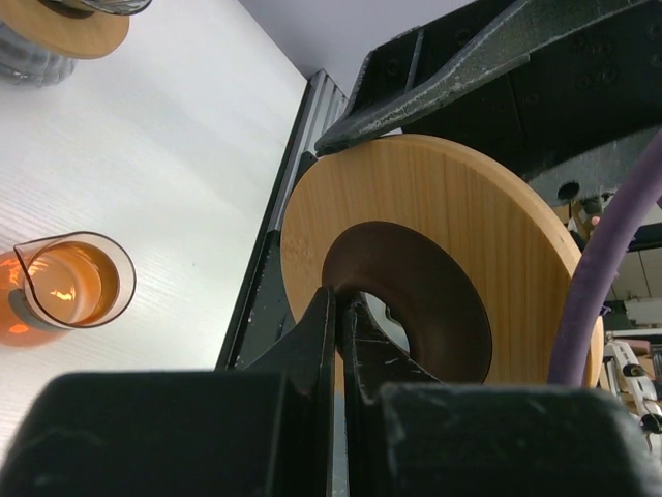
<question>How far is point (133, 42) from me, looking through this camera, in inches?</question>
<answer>It's about 19.7 inches away.</answer>
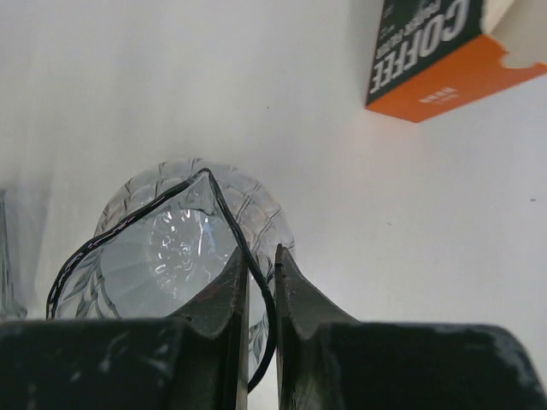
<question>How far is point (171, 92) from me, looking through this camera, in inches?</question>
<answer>It's about 10.9 inches away.</answer>
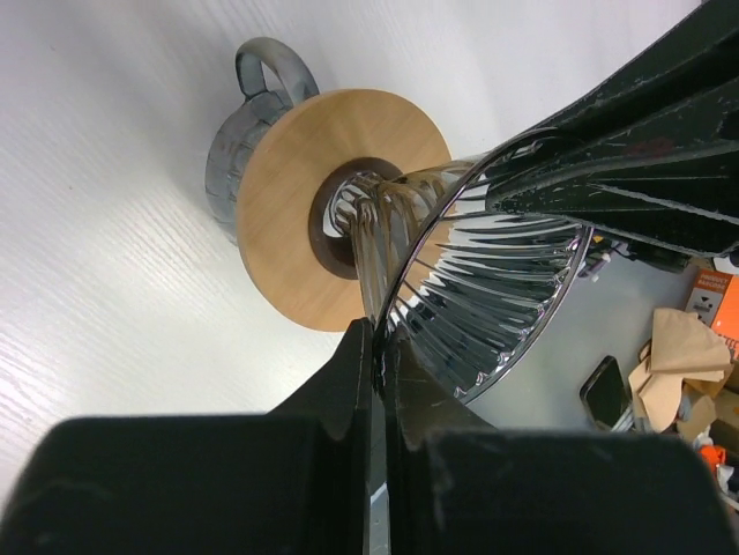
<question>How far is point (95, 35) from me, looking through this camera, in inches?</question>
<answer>It's about 8.7 inches away.</answer>
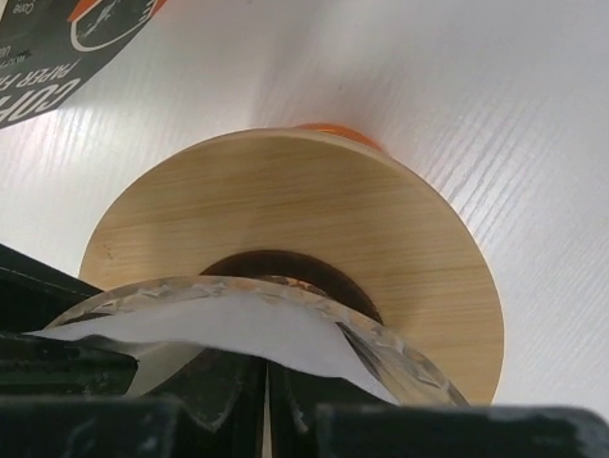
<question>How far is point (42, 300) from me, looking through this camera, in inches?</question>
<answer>It's about 3.3 inches away.</answer>
